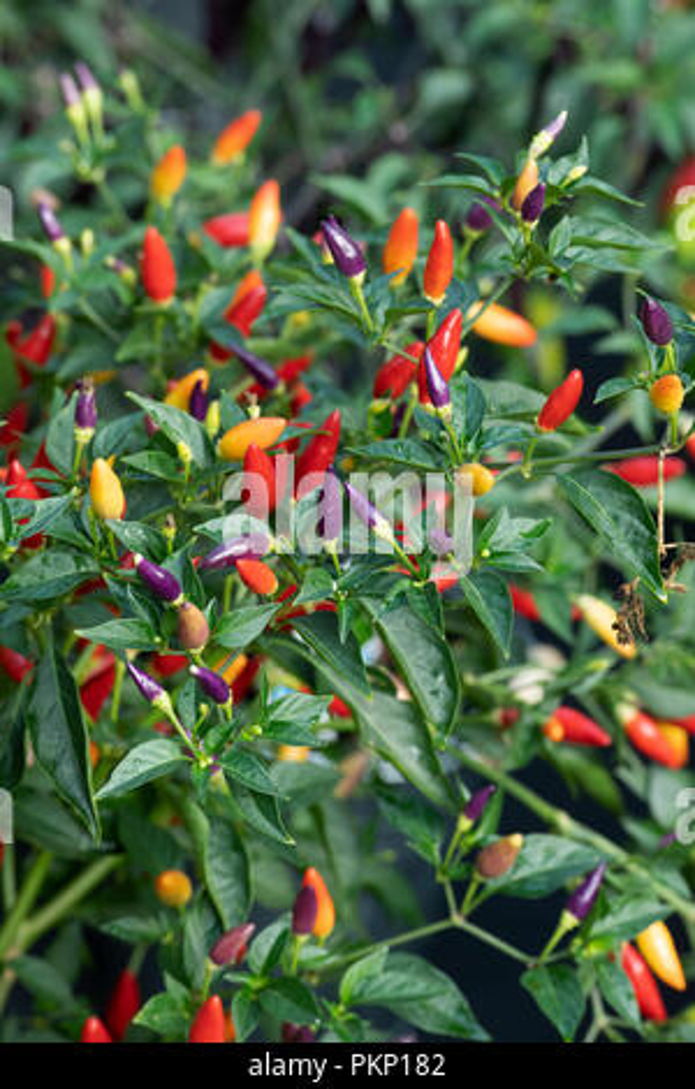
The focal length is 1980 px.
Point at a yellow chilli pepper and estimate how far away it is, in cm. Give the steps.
Location: (661, 955)
Edge pixels: (647, 927), (679, 990)
Size in the image = sqrt((679 - 647)^2 + (990 - 927)^2) = 71 px
Actual size ≈ 2.0 cm
Depth = focal length * actual size / size in the image = 1980 * 2.0 / 71 = 55.8 cm
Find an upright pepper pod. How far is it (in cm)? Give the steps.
Location: (320, 450)
Edge pixels: (295, 490), (339, 411)
Size in the image = sqrt((339 - 295)^2 + (490 - 411)^2) = 90 px
Actual size ≈ 2.3 cm
Depth = focal length * actual size / size in the image = 1980 * 2.3 / 90 = 50.6 cm
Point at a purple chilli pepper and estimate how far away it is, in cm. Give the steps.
Location: (237, 552)
Edge pixels: (198, 568), (269, 538)
Size in the image = sqrt((269 - 198)^2 + (568 - 538)^2) = 77 px
Actual size ≈ 1.8 cm
Depth = focal length * actual size / size in the image = 1980 * 1.8 / 77 = 46.3 cm
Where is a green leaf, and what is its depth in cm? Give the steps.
Location: (61, 735)
Edge pixels: (45, 649), (96, 837)
Size in the image = sqrt((96 - 45)^2 + (837 - 649)^2) = 195 px
Actual size ≈ 4.9 cm
Depth = focal length * actual size / size in the image = 1980 * 4.9 / 195 = 49.8 cm
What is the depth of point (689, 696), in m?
0.63
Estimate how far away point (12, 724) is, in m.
0.52
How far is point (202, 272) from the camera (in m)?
0.63
